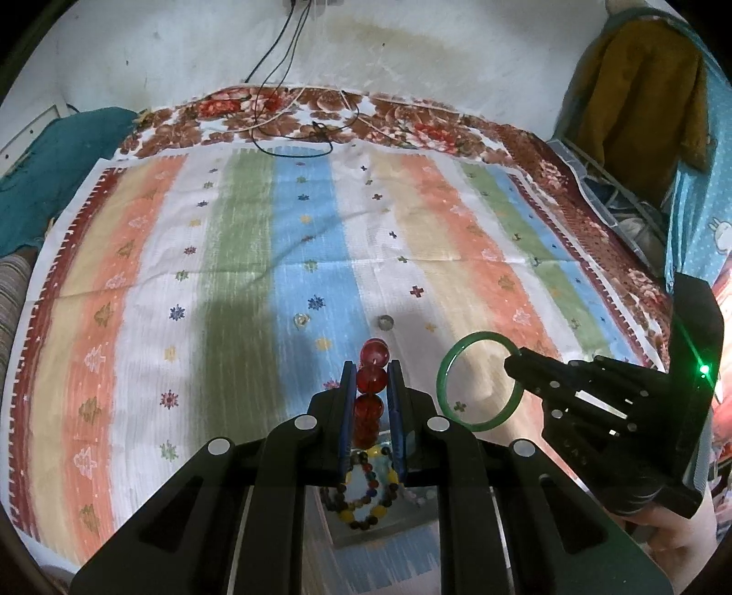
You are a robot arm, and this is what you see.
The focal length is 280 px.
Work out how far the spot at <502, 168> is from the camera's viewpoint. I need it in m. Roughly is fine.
0.81
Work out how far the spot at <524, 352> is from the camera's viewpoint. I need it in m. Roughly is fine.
0.19
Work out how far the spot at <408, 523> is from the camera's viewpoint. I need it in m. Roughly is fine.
0.22
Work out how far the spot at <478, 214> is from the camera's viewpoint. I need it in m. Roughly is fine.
0.59
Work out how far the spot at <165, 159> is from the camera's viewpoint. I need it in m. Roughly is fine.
0.48
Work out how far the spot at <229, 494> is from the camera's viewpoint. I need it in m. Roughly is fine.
0.05
